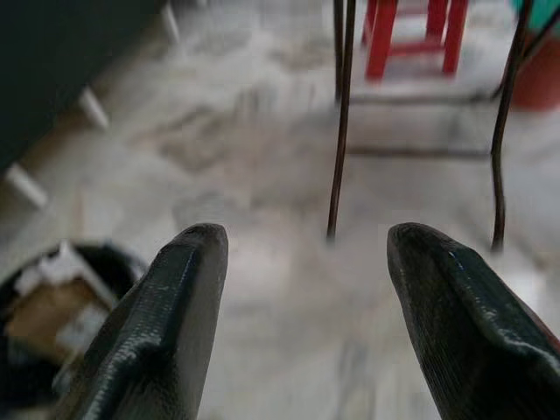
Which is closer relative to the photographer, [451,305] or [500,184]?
[451,305]

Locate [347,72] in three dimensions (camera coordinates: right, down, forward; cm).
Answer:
(15.9, -33.4, 85.6)

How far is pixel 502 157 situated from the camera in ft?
3.46

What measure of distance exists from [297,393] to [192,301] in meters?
0.78

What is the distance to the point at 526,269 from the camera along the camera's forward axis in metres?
0.85

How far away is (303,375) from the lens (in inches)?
30.03

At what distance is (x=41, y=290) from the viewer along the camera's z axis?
2.170ft

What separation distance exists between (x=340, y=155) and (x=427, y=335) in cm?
86.5

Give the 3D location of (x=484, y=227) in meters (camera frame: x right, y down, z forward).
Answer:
(0.526, 0.045, 0.920)

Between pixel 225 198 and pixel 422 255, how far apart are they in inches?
40.26

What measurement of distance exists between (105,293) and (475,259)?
79.2 centimetres

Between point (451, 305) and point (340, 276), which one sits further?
point (340, 276)

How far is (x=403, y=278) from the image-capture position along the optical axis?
91mm

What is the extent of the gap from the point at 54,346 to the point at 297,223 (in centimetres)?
61.7

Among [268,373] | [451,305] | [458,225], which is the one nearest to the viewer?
[451,305]

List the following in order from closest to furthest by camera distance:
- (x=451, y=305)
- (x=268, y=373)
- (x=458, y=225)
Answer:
(x=451, y=305) < (x=268, y=373) < (x=458, y=225)

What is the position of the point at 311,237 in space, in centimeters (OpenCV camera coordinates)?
(7.9, 7.3, 96.1)

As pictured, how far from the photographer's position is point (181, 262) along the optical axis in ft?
0.23

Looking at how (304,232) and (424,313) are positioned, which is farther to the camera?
(304,232)

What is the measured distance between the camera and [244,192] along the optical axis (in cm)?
108.7

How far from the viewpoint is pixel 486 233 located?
91.1cm

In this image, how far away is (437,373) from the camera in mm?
71

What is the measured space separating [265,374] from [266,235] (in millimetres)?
355
